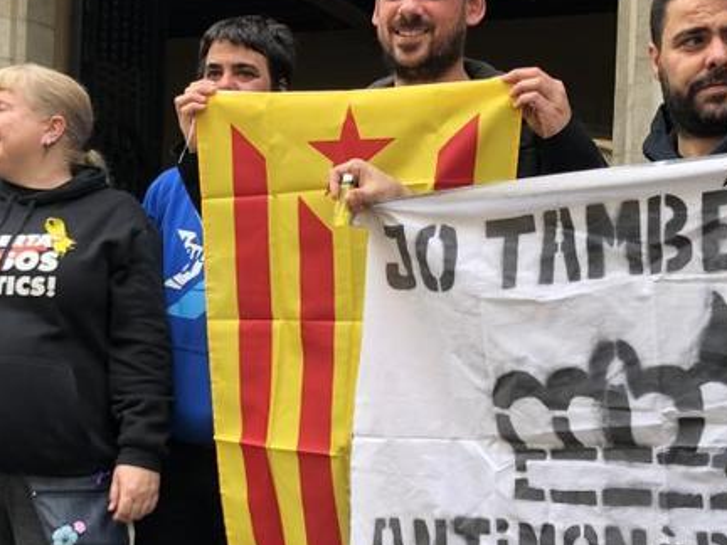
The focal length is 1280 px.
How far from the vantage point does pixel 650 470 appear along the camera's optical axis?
2545 mm

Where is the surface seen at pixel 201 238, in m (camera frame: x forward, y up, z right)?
(3.11, 0.08, -0.40)

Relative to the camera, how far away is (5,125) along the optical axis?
3.00 metres

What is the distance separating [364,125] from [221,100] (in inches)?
14.3

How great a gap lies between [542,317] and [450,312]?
20 cm

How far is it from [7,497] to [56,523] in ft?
0.54

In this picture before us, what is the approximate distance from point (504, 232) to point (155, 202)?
3.24 feet

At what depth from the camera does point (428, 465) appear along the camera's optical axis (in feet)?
8.84

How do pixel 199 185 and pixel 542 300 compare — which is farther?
pixel 199 185

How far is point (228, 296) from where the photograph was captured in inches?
116

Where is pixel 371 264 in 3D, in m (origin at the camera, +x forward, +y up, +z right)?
(2.77, 0.02, 0.02)

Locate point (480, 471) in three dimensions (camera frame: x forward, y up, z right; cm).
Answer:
(267, -42, 24)

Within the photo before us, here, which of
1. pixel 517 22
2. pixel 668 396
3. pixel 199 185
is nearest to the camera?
pixel 668 396

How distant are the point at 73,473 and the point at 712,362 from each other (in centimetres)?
139

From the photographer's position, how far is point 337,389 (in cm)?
285

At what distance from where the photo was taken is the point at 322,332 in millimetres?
2873

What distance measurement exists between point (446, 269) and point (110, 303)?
30.7 inches

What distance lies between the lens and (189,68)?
18.9 metres

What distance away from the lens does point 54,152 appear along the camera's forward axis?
10.0 feet

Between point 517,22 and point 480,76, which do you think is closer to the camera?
point 480,76

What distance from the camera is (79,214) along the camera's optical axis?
9.62 ft

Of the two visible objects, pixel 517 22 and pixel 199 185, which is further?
pixel 517 22

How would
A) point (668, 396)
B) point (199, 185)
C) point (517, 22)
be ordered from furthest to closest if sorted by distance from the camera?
point (517, 22) → point (199, 185) → point (668, 396)
